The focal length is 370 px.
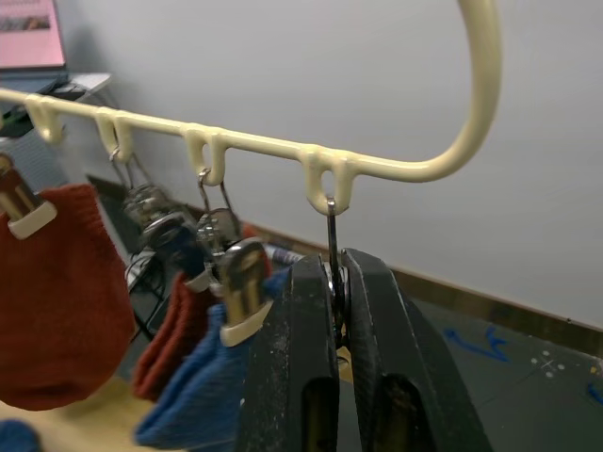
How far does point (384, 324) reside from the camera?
0.227 ft

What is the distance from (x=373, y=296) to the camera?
7.6 cm

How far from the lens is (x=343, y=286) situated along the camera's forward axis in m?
0.09

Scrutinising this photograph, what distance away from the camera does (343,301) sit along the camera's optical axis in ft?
0.28

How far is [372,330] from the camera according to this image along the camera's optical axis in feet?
0.22

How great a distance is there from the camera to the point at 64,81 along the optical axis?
93.3 centimetres

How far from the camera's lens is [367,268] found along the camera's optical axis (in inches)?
3.37

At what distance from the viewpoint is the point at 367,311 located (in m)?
0.07

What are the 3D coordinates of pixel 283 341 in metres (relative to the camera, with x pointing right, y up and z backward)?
(-0.004, -0.021, -0.067)

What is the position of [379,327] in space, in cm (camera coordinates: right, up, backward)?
(1.4, -1.9, -6.8)

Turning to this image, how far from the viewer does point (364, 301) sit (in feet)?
0.25
